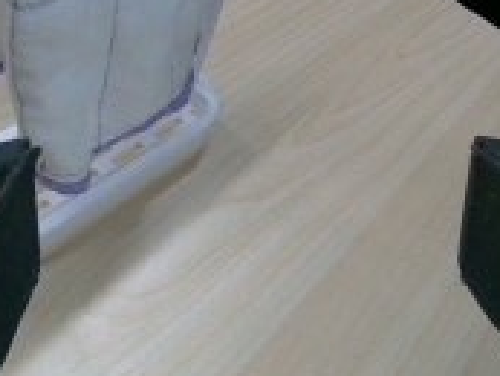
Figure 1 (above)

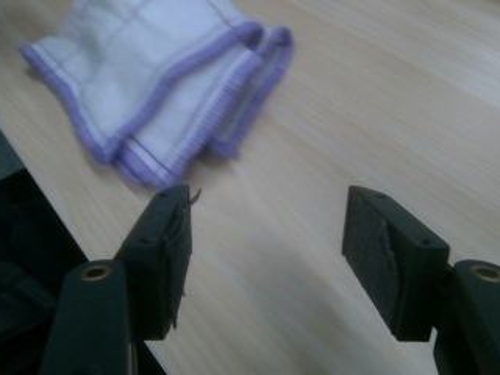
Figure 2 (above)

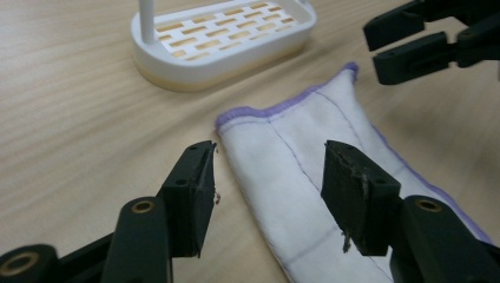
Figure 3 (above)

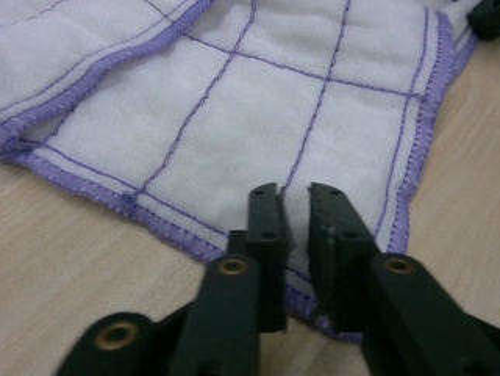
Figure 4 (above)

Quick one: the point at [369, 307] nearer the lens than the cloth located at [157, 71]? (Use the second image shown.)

yes

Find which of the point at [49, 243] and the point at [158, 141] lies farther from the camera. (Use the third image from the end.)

point at [49, 243]

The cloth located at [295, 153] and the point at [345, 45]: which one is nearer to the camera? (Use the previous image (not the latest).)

cloth located at [295, 153]

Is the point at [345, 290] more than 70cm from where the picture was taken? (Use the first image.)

no

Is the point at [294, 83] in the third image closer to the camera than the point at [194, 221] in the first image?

yes

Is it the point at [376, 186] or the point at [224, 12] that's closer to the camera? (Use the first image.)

point at [376, 186]

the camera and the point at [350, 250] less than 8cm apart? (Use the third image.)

no

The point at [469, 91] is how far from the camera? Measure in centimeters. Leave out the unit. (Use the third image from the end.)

17.8

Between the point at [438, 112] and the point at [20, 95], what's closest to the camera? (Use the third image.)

point at [20, 95]

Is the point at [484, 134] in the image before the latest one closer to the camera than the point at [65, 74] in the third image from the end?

no

